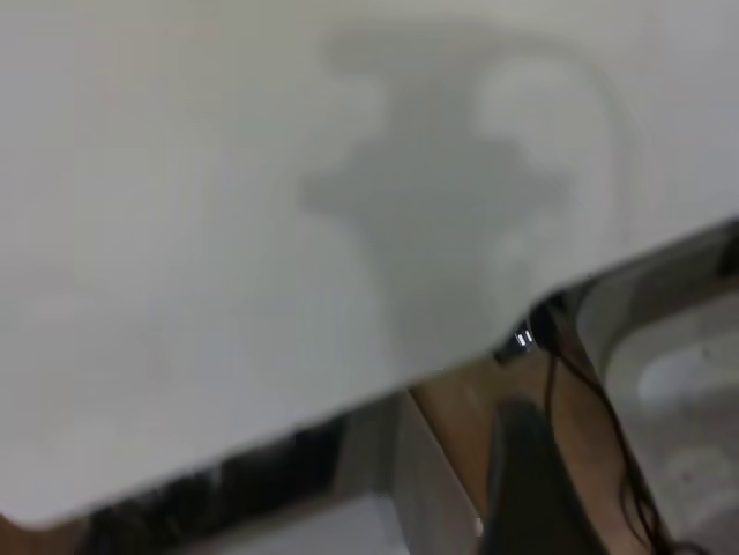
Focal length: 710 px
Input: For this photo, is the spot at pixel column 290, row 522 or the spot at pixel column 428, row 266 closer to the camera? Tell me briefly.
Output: It's the spot at pixel column 428, row 266.
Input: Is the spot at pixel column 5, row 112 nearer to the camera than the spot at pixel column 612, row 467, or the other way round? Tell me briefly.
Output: That's the spot at pixel column 5, row 112.
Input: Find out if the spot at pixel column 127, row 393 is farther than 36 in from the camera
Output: no
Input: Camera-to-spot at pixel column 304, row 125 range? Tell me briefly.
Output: It's 17.1 in away.
